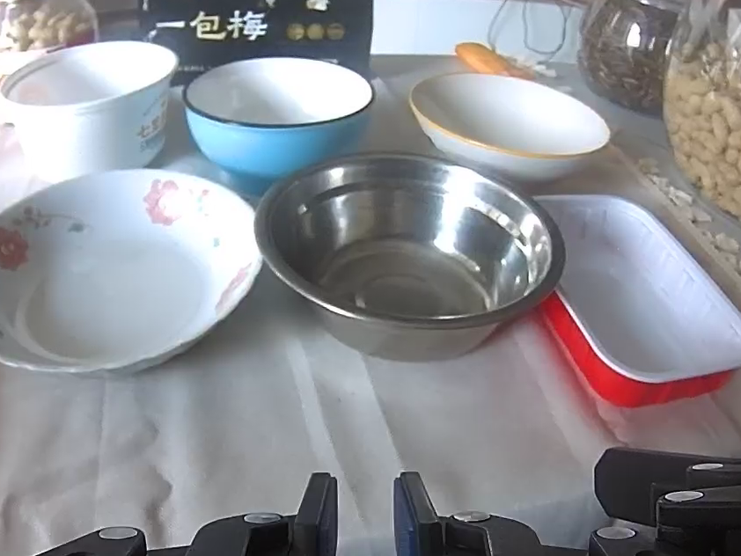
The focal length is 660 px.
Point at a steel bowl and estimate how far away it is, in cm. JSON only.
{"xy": [414, 254], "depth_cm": 43.2}
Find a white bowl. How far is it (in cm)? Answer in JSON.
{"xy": [507, 128], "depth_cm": 52.2}
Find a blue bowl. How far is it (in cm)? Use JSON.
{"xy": [297, 128], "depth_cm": 41.0}
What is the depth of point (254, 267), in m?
0.34
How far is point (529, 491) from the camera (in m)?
0.30
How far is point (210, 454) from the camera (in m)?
0.30
